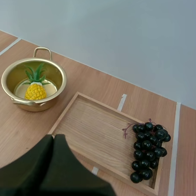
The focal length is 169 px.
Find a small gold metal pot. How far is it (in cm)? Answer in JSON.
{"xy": [33, 106], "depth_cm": 40.1}
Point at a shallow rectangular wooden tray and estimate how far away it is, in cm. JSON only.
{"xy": [94, 129], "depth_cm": 43.3}
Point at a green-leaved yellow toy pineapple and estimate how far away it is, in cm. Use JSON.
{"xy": [34, 91], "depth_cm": 43.1}
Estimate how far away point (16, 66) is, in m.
0.47
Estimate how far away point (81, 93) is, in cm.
48.5
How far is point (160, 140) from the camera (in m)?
0.38
